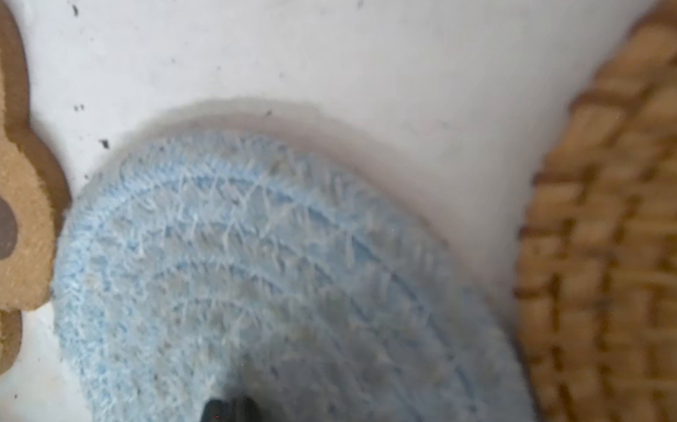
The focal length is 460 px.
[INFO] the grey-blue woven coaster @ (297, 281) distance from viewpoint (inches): 3.5
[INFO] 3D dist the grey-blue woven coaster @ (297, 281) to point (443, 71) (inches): 1.7
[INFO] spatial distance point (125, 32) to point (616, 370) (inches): 3.9
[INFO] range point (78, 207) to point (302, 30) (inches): 2.7
